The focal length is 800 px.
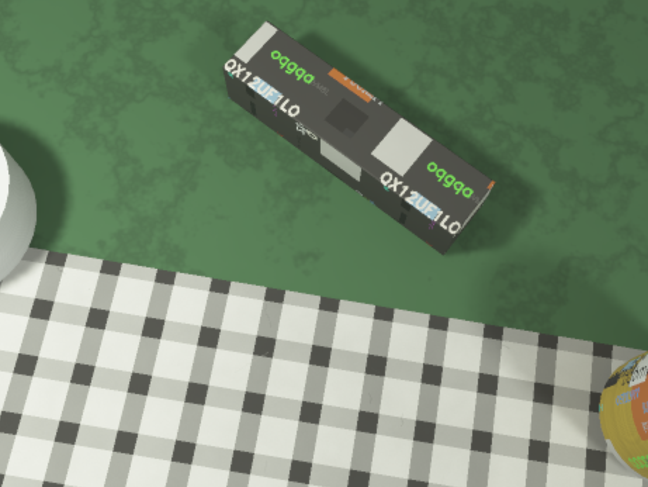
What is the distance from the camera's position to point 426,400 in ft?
1.546

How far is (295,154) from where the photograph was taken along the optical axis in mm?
521

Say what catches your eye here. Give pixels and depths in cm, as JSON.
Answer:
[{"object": "box", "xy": [356, 137], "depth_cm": 48.1}]

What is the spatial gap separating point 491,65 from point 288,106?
152mm

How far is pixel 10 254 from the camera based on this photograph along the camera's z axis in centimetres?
48.0

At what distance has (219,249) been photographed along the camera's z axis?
0.500 metres

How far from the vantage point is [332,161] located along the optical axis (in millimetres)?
498

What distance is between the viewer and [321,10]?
555 mm

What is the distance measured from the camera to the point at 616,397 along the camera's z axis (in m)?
0.440

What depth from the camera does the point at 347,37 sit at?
54.9 centimetres

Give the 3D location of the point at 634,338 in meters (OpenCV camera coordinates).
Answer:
(0.191, 0.058, 0.485)

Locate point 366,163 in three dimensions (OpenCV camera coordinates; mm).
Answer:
(25, -47, 475)
